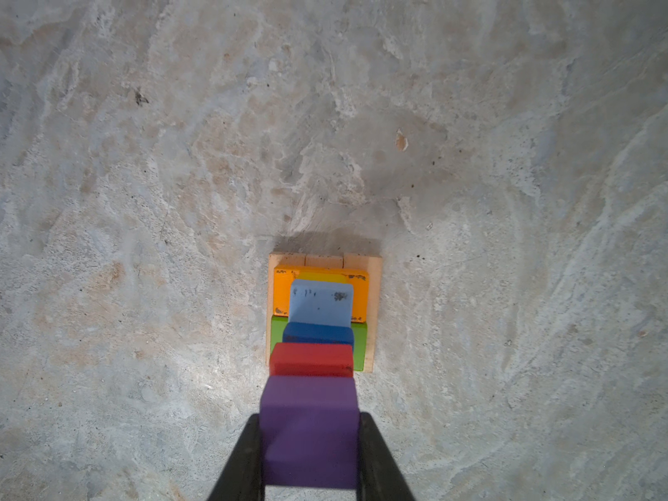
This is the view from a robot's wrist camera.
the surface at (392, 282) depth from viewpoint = 19.9 cm
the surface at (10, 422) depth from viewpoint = 21.1 cm
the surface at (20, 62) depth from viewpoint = 18.3 cm
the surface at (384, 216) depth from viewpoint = 19.5 cm
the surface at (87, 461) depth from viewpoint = 21.5 cm
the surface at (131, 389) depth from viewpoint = 20.8 cm
